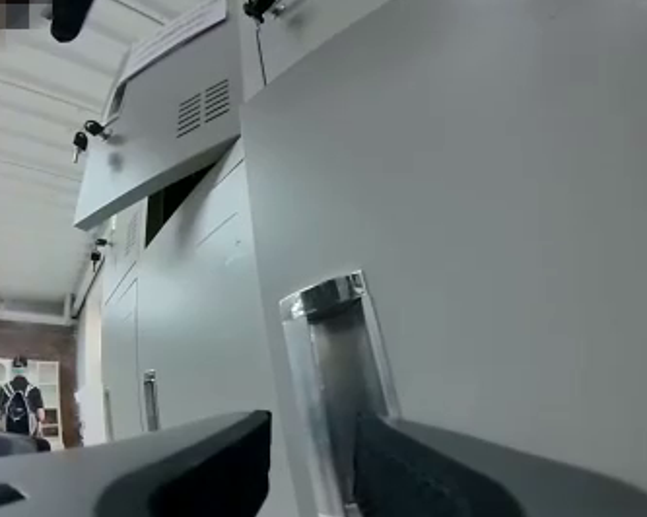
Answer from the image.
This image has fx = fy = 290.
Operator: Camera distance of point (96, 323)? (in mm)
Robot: 3325
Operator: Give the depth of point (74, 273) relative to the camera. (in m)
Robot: 3.152
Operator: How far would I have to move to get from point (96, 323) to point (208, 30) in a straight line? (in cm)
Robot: 432.9
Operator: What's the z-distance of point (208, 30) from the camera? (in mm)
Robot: 365
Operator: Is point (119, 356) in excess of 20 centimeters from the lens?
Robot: yes
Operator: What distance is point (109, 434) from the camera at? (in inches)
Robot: 16.8
